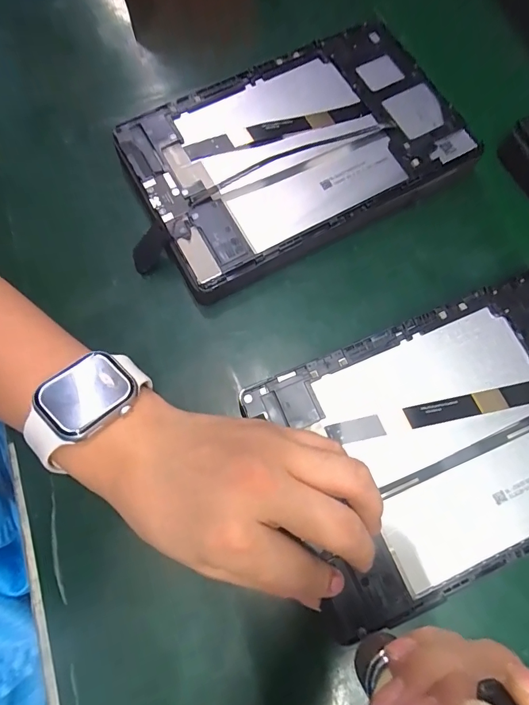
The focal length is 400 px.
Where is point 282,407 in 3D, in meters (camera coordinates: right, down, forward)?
(0.011, 0.034, 0.249)

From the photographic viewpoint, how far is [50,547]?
25.0cm

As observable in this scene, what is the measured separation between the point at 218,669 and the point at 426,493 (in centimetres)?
16.0

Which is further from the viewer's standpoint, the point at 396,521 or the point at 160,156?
the point at 160,156

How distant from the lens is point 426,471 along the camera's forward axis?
0.241 metres

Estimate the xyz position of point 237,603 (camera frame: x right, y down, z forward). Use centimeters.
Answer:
(-1.7, 15.6, 25.0)

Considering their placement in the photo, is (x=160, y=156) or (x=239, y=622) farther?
(x=160, y=156)

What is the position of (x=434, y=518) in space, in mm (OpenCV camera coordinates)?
(99, 97, 234)

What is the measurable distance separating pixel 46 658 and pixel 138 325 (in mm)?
206

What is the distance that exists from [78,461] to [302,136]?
26.8 centimetres

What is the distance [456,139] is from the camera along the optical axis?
11.84 inches

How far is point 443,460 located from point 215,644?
176 millimetres

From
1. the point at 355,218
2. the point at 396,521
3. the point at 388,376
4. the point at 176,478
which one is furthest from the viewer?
the point at 355,218

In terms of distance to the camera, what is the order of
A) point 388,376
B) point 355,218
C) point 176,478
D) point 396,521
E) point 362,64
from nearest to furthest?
point 176,478 → point 396,521 → point 388,376 → point 355,218 → point 362,64

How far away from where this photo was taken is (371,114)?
30.3 cm

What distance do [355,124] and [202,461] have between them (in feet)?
0.877

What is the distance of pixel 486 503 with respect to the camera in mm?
237

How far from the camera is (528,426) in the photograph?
0.801 feet

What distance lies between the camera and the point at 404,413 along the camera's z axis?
0.248m

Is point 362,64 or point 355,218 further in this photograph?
point 362,64

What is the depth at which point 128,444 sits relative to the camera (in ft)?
0.687

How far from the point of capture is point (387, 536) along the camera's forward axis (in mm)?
231
